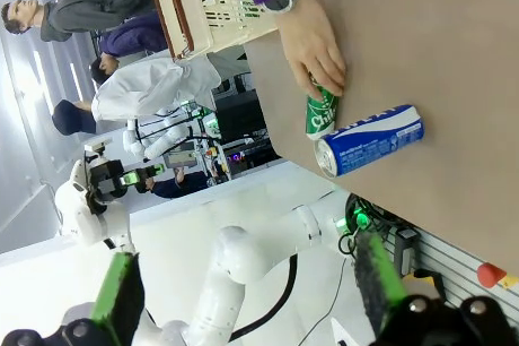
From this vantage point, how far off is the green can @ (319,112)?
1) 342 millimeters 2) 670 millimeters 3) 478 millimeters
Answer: 2)
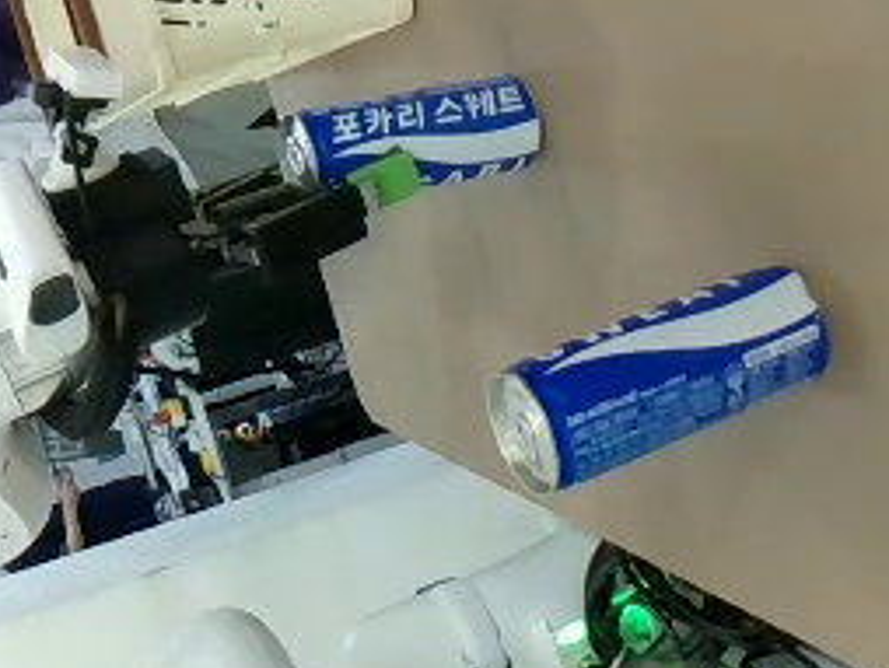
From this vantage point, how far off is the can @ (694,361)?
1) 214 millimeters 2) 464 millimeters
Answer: 2)
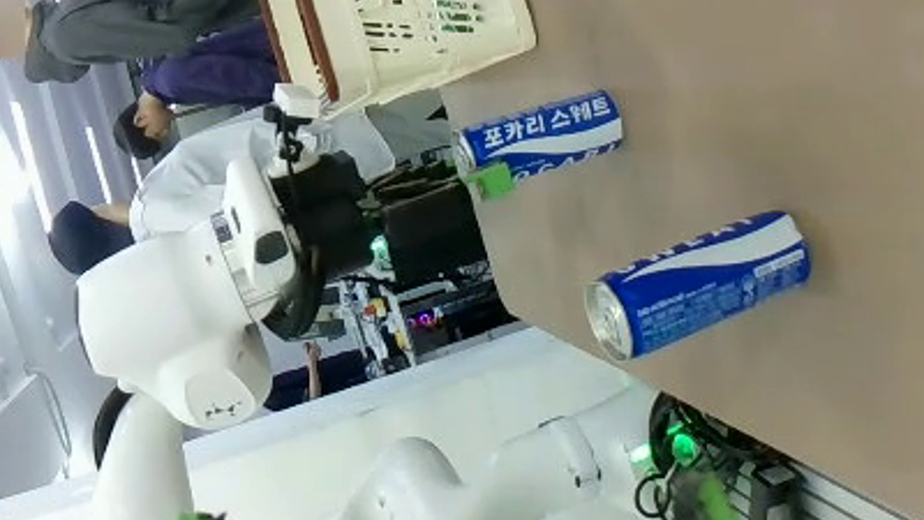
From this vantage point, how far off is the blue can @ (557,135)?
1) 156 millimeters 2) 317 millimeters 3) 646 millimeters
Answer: 3)
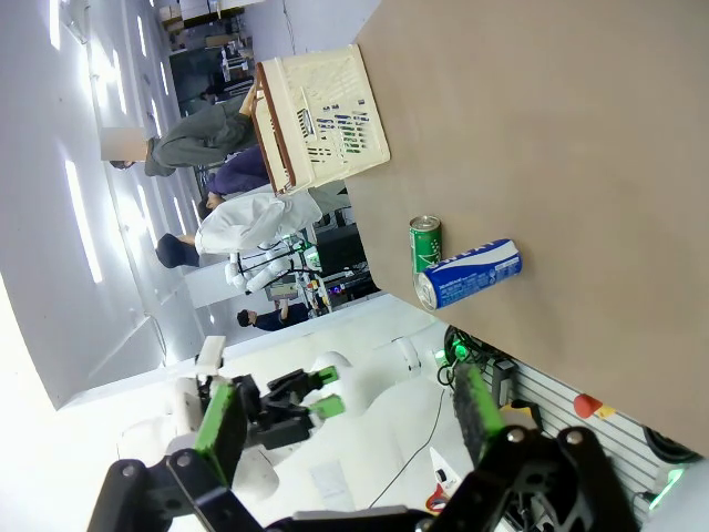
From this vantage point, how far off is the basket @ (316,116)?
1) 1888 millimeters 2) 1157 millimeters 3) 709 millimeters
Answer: 3)
